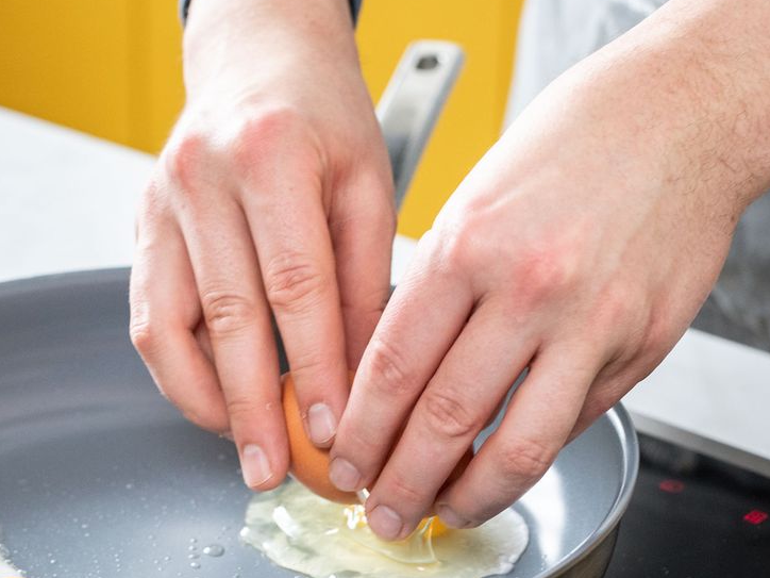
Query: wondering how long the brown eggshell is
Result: 2.2 in.
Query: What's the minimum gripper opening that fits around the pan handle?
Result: 0.9 in.
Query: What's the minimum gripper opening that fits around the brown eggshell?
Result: 1.5 in.
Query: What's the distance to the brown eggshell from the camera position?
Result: 27.8 in.
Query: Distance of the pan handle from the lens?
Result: 31.9 in.
